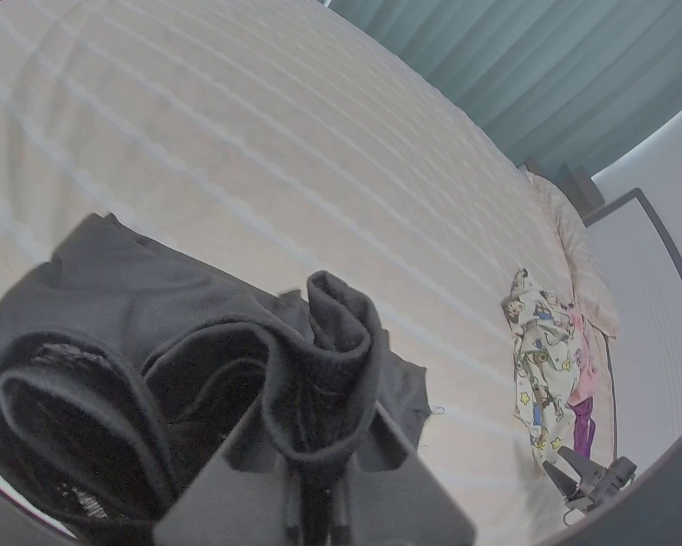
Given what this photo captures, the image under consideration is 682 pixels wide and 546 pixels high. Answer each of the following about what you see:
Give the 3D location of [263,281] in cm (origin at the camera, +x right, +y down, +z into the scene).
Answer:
(-7.2, 0.9, 25.0)

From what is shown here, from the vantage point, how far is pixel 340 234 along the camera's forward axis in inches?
12.78

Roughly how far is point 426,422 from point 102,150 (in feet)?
1.487

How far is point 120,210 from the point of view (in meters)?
0.190

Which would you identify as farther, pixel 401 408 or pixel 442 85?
pixel 442 85

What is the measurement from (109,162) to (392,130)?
0.508m

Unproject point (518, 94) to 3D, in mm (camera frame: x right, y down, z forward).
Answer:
(943, -864, 1072)

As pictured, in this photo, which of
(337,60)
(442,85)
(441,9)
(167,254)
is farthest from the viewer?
(442,85)

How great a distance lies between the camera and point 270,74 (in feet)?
1.232

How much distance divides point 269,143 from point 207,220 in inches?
5.72

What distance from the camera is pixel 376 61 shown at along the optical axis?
0.688 meters

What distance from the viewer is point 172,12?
0.304m

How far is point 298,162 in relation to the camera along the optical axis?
33.1cm

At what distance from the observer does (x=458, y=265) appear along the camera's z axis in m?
0.445

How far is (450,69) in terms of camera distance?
3.529 feet

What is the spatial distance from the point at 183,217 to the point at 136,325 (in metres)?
0.113

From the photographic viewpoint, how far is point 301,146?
1.135ft

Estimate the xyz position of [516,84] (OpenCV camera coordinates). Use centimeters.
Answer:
(91.9, -89.8, 103.1)

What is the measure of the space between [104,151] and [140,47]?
225mm

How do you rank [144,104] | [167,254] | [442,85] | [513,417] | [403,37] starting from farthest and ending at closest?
1. [442,85]
2. [403,37]
3. [513,417]
4. [144,104]
5. [167,254]

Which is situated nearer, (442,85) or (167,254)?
(167,254)

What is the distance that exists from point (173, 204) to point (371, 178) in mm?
287

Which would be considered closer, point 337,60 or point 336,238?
point 336,238
